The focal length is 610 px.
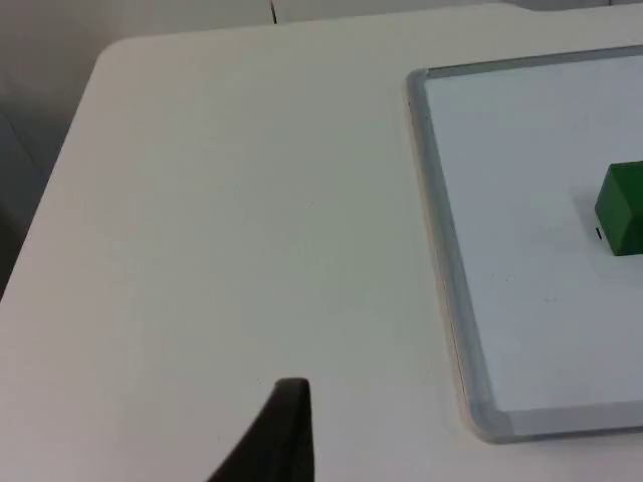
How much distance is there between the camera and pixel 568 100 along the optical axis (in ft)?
1.918

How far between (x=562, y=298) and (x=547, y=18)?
37.9cm

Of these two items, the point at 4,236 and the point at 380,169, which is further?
the point at 4,236

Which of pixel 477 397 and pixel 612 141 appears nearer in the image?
pixel 477 397

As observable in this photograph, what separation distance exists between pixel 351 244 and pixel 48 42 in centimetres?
48.0

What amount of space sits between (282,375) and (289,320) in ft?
0.149

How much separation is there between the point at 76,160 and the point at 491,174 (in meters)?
0.391

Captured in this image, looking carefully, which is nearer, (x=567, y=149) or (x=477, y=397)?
(x=477, y=397)

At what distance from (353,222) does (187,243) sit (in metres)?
0.140

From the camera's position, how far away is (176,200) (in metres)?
0.552

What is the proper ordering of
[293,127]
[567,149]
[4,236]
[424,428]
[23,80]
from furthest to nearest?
[4,236]
[23,80]
[293,127]
[567,149]
[424,428]

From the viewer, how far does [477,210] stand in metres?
0.510

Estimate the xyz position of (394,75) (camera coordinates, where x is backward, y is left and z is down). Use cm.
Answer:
(-64.1, -7.1, -18.3)

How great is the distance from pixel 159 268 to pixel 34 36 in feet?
1.315

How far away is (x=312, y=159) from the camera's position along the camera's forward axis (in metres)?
0.571

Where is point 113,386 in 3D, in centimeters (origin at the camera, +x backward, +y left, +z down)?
(-43.5, 14.9, 9.4)

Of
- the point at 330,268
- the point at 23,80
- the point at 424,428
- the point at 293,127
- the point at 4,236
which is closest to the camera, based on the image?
the point at 424,428

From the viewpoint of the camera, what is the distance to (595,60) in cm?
61.9

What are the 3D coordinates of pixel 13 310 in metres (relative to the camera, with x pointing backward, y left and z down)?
(-0.488, 0.245, 0.046)

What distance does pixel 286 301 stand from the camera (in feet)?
1.542

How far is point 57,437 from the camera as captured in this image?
0.414 meters

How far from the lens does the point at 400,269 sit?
0.480m

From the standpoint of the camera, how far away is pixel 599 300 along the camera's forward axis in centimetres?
44.3
